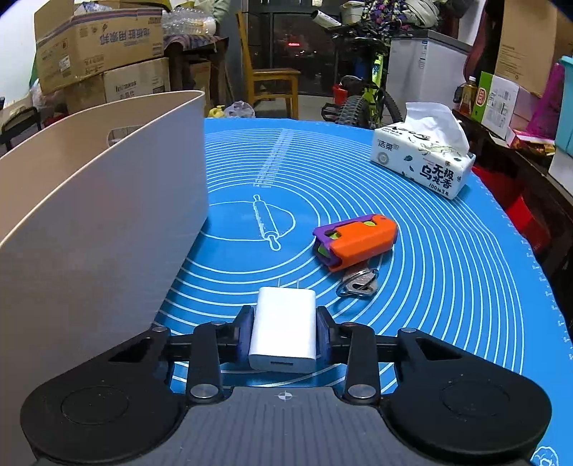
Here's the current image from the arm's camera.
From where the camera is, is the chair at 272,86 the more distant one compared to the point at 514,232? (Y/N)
Y.
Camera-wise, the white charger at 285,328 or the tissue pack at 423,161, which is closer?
The white charger.
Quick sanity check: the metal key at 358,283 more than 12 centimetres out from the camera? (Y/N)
Y.
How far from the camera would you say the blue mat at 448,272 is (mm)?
~205 millimetres.
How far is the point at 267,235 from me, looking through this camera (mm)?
~234 millimetres.
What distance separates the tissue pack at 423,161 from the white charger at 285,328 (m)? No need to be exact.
~0.29 metres.
